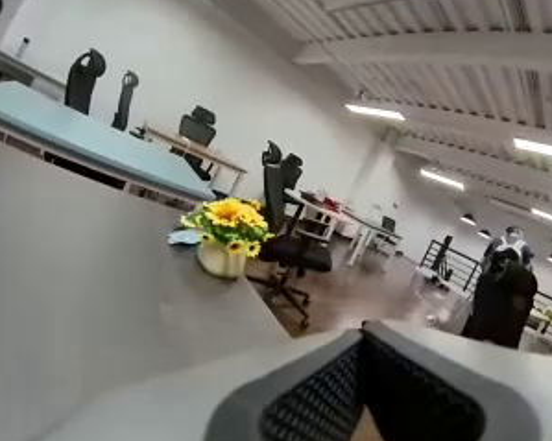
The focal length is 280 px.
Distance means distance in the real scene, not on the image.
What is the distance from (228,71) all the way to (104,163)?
3339mm

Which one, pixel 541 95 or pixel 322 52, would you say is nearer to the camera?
pixel 541 95

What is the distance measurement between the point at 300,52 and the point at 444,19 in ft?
8.642

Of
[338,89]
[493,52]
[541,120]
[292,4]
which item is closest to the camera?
[493,52]

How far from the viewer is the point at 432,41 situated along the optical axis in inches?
78.61

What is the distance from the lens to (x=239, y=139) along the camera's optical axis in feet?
14.096

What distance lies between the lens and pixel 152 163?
52.65 inches

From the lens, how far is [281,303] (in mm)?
2184

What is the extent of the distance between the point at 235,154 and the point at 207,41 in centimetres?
170.2

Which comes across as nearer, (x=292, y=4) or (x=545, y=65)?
(x=545, y=65)

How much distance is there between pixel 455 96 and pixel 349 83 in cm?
215.3

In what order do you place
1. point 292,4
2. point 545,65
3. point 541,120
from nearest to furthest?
point 545,65, point 541,120, point 292,4

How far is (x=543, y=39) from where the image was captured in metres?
1.159

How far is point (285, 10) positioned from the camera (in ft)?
10.357

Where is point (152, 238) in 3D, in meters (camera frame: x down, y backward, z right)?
(0.043, -0.626, -0.274)

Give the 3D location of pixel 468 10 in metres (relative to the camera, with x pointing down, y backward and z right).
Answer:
(-1.733, -1.503, 1.465)

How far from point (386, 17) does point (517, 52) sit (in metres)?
1.426

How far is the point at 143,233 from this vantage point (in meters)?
0.628

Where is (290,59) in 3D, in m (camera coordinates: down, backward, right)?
(-2.574, -4.078, 0.130)

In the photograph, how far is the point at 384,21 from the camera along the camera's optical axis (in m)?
2.331

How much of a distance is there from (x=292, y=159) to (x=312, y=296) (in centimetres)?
289.8

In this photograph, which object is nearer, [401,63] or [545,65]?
[545,65]

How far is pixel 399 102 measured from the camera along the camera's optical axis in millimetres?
4095
